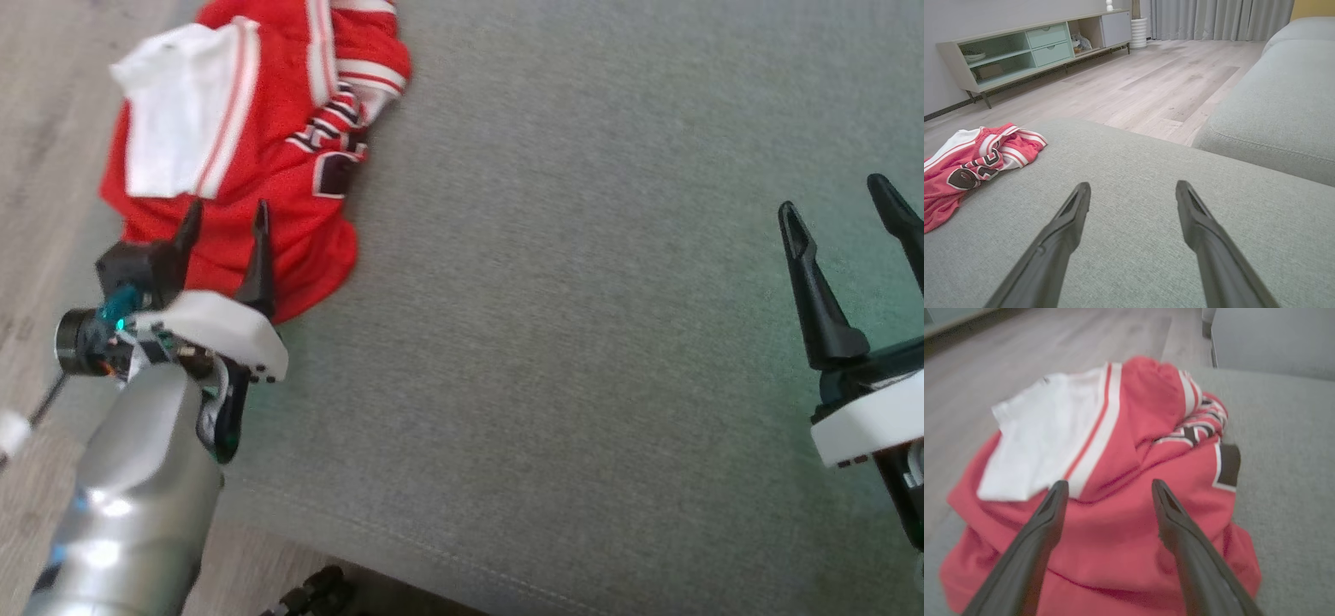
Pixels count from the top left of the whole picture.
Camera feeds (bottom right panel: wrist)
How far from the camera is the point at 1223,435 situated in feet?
0.597

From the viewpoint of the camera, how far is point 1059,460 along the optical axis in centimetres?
11.6

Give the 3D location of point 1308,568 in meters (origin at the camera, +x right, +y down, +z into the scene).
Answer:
(0.098, 0.059, 0.116)

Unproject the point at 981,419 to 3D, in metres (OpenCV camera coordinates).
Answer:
(-0.579, -0.170, 0.766)

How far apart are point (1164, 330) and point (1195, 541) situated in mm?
1611

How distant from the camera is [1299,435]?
18.5 cm

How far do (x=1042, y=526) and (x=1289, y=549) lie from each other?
0.443 ft

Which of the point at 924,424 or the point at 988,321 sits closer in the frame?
the point at 924,424

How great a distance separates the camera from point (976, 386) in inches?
35.75

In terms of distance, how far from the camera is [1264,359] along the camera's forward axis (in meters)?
0.524

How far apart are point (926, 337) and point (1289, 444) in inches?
81.17

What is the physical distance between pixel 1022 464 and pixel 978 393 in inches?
39.90

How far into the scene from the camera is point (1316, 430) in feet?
0.628

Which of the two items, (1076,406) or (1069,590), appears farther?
(1076,406)

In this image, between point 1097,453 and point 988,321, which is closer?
point 1097,453

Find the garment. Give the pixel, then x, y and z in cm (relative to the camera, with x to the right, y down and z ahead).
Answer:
[1110, 488], at (-1.1, 1.4, 11.3)

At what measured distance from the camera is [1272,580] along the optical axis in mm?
112

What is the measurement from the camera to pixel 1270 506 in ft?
0.459
